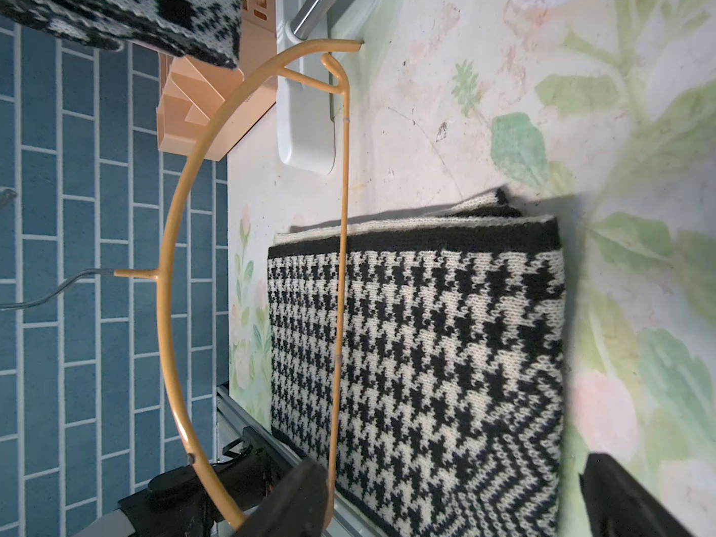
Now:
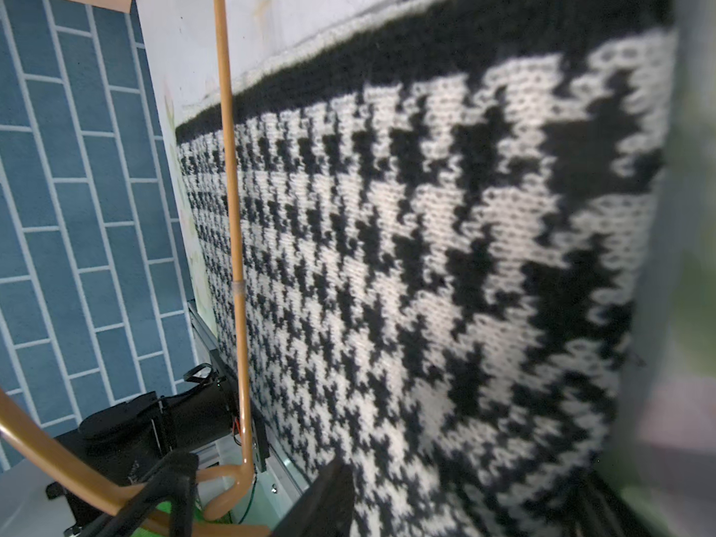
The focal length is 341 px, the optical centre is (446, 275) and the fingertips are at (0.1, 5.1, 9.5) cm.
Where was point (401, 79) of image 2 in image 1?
[462, 250]
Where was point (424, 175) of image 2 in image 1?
[472, 289]
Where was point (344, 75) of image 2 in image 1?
[429, 241]
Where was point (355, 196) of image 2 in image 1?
[430, 298]
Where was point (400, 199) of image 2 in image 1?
[459, 299]
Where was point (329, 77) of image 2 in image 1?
[419, 241]
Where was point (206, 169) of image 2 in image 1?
[300, 276]
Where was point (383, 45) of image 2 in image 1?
[453, 235]
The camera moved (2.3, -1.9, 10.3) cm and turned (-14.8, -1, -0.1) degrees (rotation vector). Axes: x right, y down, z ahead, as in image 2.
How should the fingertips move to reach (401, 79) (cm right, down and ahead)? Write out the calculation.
In image 1: (462, 250)
Lens distortion: small, but non-square pixels can throw off triangulation
Estimated depth ≈ 8.6 cm
Right of the camera ≈ -1.1 cm
Down from the camera ≈ -4.6 cm
From the fingertips = (right, down, depth) − fingertips = (-1.1, -4.6, 8.6) − (0.1, 5.1, 9.5) = (-1.2, -9.7, -0.9) cm
If I closed now, would that point be between the fingertips? no
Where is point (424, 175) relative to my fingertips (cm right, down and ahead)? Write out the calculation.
In image 1: (472, 289)
Lens distortion: small
Without the rotation = (472, 289) rotated by (14.8, 1, 0.1) degrees = (479, 200)
Disparity in x = 479 − 424 = 55 px
Pixels from centre = 479 − 446 = 33 px
Depth = (focal length × move right − pixels from centre × move ahead) / disparity = (341 × 2.3 − 33 × 10.3) / 55 = (784.3 − 339.9) / 55 = 444.4 / 55 = 8.1 cm
Right of the camera ≈ -0.5 cm
Down from the camera ≈ -2.2 cm
From the fingertips = (right, down, depth) − fingertips = (-0.5, -2.2, 8.1) − (0.1, 5.1, 9.5) = (-0.6, -7.3, -1.4) cm
If I closed now, would that point be between the fingertips? no
